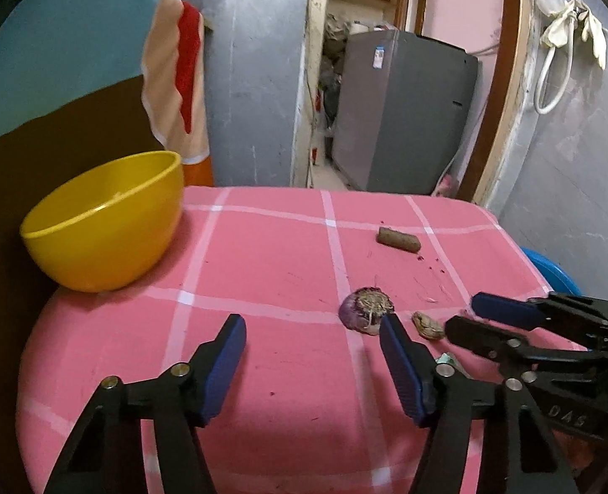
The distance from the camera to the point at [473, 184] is 813 mm.
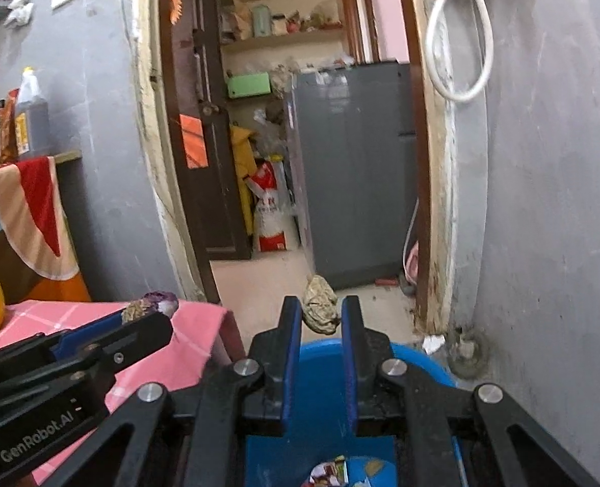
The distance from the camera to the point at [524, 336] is 573 mm.
